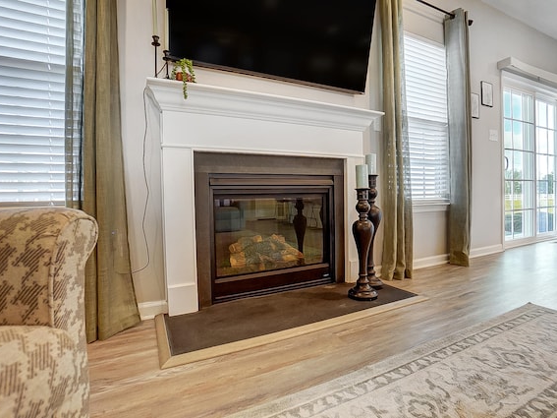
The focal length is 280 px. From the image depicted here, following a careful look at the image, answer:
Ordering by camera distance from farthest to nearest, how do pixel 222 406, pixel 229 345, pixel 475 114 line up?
pixel 475 114
pixel 229 345
pixel 222 406

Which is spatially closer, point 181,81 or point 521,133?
point 181,81

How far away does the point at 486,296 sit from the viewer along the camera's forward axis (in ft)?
6.44

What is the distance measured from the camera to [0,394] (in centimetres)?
41

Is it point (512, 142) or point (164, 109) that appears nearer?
point (164, 109)

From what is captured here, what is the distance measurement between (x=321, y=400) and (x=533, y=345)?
108 cm

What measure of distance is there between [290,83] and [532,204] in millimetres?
4047

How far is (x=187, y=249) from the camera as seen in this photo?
5.43 ft

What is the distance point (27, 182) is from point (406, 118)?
2.76 m

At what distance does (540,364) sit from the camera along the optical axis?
3.87ft

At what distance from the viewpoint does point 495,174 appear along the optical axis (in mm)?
3343

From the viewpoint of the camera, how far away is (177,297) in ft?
5.37

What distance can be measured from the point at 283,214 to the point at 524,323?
153 centimetres

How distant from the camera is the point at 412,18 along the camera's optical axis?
2.69 m

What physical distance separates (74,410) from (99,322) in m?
1.01

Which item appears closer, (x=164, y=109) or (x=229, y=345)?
(x=229, y=345)

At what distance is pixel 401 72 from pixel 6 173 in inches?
113

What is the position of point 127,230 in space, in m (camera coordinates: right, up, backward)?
(-0.88, -0.12, -1.57)

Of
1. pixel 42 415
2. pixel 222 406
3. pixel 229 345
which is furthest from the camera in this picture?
pixel 229 345

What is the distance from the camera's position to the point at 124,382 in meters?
1.07

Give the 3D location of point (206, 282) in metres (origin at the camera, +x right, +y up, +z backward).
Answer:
(-0.46, -0.47, -1.75)

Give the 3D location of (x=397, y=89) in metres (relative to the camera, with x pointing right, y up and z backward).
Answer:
(1.00, 1.01, -2.39)

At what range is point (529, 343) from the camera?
1335 millimetres
